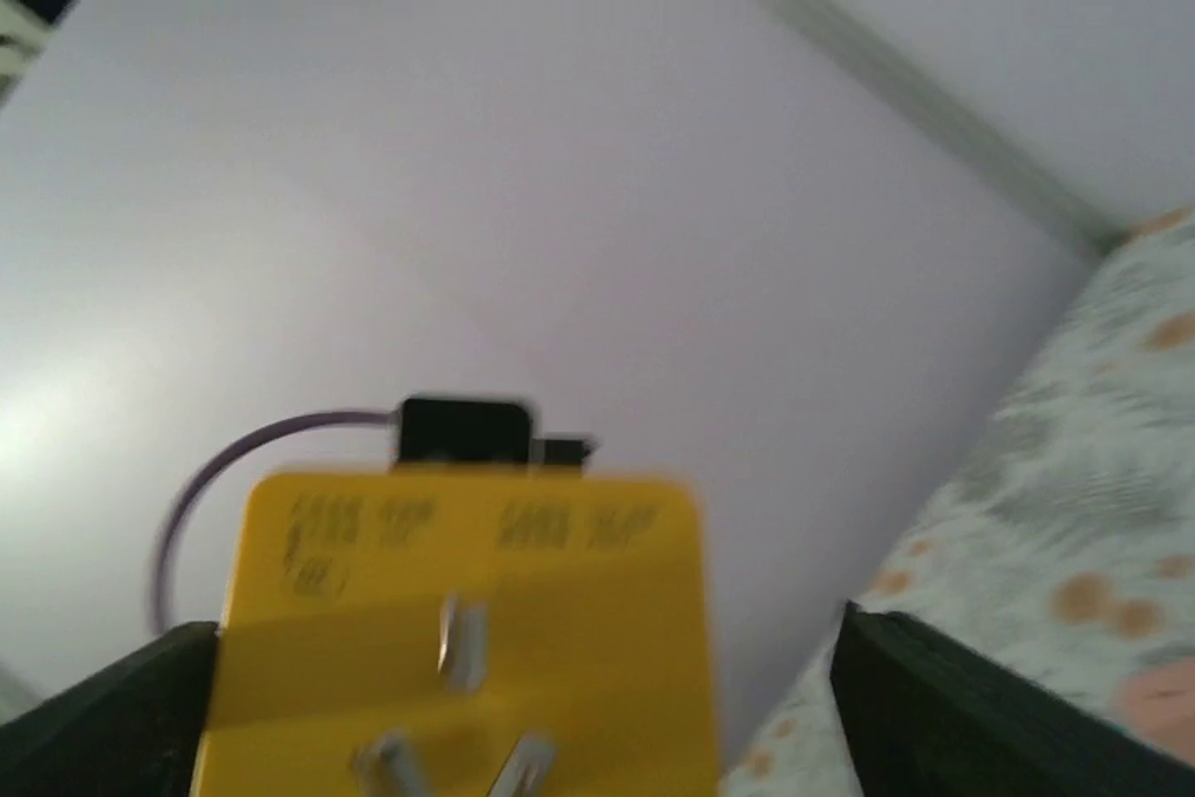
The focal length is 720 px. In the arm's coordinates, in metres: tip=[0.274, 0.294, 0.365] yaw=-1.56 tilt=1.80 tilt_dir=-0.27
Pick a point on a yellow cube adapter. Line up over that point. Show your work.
Yellow cube adapter: at (465, 656)
Going straight down, the gripper lands at: (548, 658)
Offset right in the image ≈ -0.003 m
Offset up in the image ≈ -0.009 m
Image right, in the arm's axes = (cos(yaw), sin(yaw)) = (cos(-1.56), sin(-1.56)) = (0.011, -1.000)
Image up, in the arm's axes = (-sin(yaw), cos(yaw)) = (1.000, 0.011)
Move = offset right × image right + offset up × image up = -0.003 × (0.011, -1.000) + (-0.009) × (1.000, 0.011) = (-0.009, 0.003) m
Target = tip + move = (0.274, 0.294) + (-0.009, 0.003) = (0.265, 0.297) m
Distance to move = √((-0.009)² + 0.003²) = 0.009 m
Lined up already (within 0.02 m)? 0.009 < 0.02, so yes
